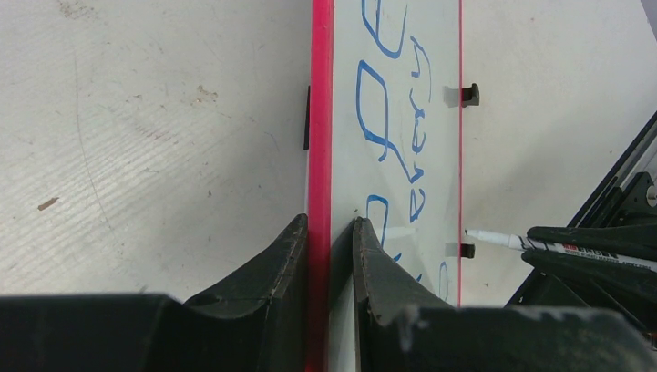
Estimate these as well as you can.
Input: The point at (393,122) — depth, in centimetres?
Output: 18.6 cm
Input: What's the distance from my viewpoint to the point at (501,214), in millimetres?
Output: 422 mm
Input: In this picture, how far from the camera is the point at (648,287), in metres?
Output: 0.208 m
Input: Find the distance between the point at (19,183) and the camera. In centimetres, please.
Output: 25.3 cm
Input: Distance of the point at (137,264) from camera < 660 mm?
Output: yep
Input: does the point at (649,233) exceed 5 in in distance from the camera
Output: yep
